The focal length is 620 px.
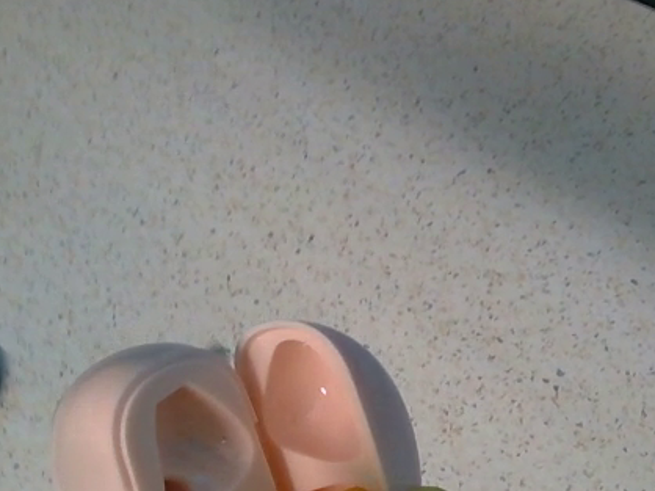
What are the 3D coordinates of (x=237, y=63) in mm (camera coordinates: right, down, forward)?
(-64, -131, 465)

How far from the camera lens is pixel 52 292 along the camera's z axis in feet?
1.360

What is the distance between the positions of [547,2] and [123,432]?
0.444 metres

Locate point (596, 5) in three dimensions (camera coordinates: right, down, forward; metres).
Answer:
(0.188, -0.168, 0.422)

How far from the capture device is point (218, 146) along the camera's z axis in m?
0.436

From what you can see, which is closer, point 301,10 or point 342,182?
point 342,182

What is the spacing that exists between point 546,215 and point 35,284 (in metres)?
0.331

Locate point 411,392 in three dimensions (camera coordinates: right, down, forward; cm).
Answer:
(4.7, 8.2, 33.6)

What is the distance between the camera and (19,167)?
0.466 metres

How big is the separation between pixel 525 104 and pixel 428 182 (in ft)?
0.280

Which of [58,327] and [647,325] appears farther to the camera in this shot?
[58,327]

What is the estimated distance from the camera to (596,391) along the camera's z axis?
0.315 meters

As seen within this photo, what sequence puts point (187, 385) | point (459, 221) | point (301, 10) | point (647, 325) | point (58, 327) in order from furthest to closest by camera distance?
1. point (301, 10)
2. point (58, 327)
3. point (459, 221)
4. point (647, 325)
5. point (187, 385)

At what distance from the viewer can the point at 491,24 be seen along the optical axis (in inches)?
17.07

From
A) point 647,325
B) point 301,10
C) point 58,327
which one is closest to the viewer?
point 647,325

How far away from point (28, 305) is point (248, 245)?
0.148 meters

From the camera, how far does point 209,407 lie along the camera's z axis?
0.293ft

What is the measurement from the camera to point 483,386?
329 millimetres

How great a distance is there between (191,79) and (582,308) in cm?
31.6

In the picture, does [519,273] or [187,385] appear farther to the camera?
[519,273]

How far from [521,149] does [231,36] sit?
0.233 m

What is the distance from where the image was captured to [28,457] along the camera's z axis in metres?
0.369

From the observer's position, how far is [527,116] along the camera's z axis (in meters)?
0.396
